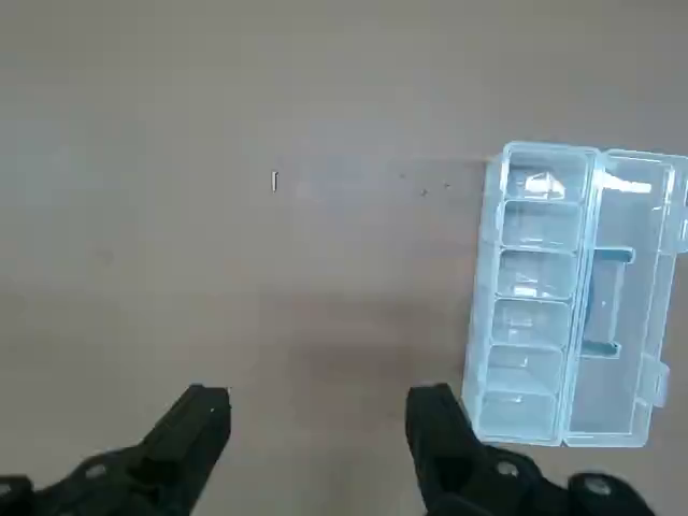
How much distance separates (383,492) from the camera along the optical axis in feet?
2.016

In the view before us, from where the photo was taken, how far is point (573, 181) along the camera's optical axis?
0.516 meters

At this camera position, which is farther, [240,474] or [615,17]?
[240,474]

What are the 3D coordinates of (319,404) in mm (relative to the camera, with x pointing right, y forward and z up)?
(-40, 604, -207)

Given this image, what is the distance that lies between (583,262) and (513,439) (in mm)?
232

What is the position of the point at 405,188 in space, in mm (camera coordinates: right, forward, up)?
(80, 569, 101)

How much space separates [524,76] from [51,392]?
2.664 ft

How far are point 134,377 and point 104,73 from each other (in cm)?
43.3

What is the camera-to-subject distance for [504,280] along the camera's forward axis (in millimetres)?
547

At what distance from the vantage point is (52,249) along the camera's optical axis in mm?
596

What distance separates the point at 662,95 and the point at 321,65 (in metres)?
0.451

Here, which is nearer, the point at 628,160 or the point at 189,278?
the point at 628,160

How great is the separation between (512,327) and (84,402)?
2.060 feet

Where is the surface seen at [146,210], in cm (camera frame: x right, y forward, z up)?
(-28.4, 58.5, 7.4)

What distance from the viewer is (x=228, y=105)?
0.566 meters

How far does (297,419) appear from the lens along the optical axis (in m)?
0.607

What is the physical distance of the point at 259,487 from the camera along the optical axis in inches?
24.39

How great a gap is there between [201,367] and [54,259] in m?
0.264

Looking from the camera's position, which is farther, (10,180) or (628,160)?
(10,180)

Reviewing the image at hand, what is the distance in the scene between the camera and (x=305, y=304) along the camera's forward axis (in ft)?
1.936

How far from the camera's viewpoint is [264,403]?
1.988ft
